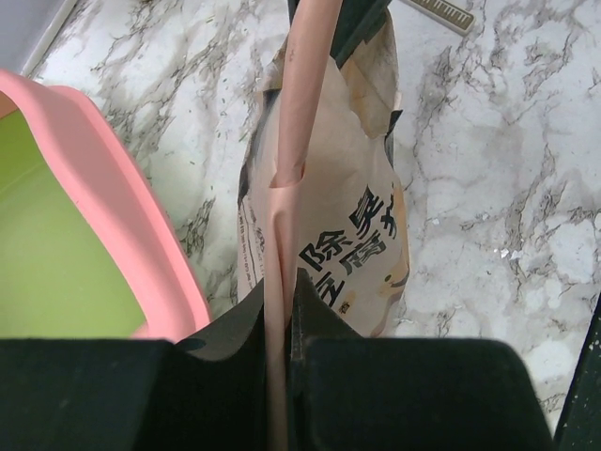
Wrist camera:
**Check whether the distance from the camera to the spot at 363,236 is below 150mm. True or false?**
False

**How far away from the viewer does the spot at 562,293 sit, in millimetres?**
About 325mm from the camera.

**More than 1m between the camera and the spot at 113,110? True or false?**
False

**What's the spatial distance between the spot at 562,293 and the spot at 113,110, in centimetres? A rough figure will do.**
approx 53cm

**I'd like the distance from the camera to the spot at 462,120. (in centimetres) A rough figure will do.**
The depth is 38cm.

